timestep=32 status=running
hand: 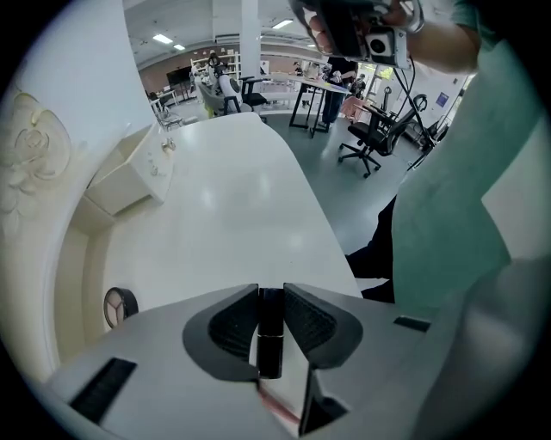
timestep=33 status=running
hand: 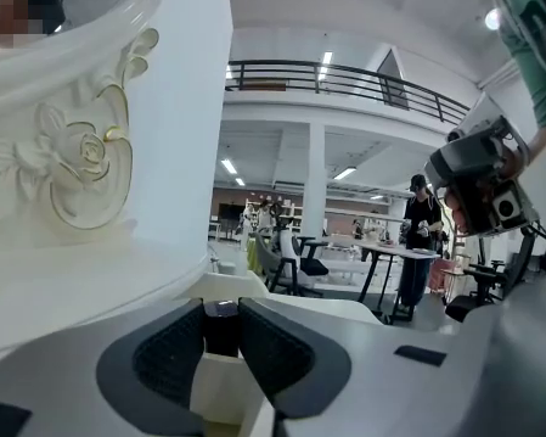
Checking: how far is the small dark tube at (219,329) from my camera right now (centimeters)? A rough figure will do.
about 10 centimetres
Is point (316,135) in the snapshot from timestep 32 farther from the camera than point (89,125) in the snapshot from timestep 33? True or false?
true
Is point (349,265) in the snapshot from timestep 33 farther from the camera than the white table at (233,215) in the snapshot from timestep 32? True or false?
true
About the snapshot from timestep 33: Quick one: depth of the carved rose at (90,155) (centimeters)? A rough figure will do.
about 12 centimetres
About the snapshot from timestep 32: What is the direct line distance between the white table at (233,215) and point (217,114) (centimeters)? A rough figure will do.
about 153 centimetres
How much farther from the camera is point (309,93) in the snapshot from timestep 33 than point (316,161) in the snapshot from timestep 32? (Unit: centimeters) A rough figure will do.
93 centimetres
